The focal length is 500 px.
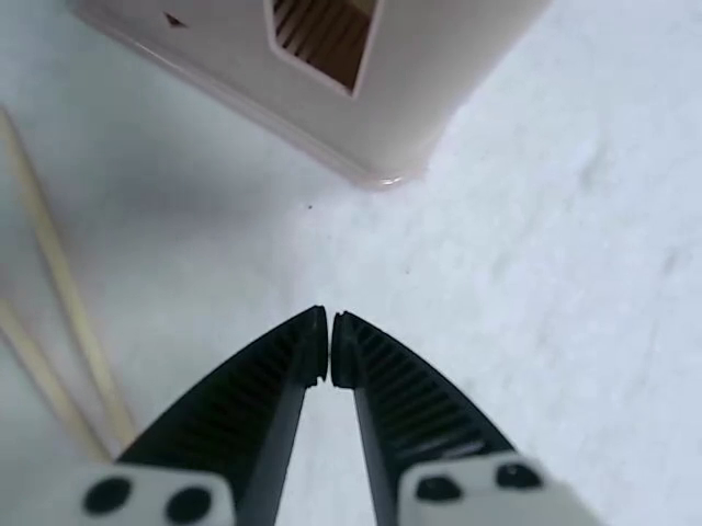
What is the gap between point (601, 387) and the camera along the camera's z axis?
0.187 m

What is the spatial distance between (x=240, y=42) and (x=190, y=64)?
48 millimetres

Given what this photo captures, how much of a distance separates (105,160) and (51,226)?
29 mm

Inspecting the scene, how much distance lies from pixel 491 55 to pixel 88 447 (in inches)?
6.59

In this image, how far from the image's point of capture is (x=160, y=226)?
0.573 ft

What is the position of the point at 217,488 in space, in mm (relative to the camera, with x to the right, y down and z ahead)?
(-19, 34, 73)

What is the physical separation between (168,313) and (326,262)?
2.27 inches

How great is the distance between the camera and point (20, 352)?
6.54 inches

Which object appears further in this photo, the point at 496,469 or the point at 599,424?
the point at 599,424

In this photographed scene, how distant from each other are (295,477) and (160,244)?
0.305 ft

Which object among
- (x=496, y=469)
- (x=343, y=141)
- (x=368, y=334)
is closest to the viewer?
(x=496, y=469)

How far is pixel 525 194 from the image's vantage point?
0.191 m

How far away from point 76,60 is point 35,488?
0.480 feet

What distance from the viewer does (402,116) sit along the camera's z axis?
0.415 ft

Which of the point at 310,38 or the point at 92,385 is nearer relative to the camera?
the point at 310,38

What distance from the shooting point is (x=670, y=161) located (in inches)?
7.82

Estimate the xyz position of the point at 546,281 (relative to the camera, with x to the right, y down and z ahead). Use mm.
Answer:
(76, 10, 188)

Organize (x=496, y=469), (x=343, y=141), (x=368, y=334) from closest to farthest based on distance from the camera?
(x=496, y=469), (x=368, y=334), (x=343, y=141)

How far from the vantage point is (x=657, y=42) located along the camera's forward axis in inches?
7.99

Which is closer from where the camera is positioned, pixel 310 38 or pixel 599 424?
pixel 310 38

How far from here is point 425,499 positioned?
0.074 metres

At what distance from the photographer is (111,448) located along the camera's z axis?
0.545 feet

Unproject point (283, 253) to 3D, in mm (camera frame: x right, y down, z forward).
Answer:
(-22, -1, 179)
